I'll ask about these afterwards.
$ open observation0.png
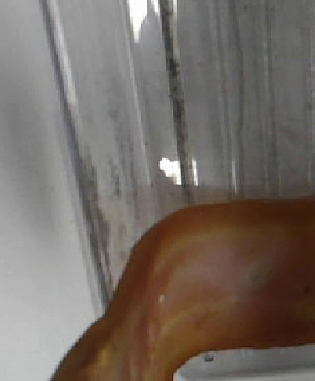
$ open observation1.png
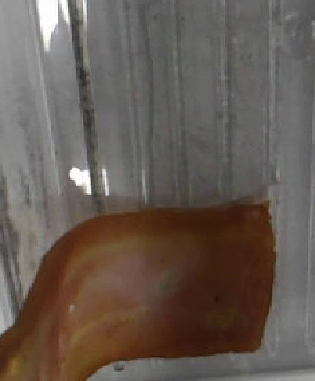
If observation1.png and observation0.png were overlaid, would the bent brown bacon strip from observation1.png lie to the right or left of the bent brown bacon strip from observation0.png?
left
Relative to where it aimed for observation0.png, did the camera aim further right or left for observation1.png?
right
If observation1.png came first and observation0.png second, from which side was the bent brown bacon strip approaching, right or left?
left
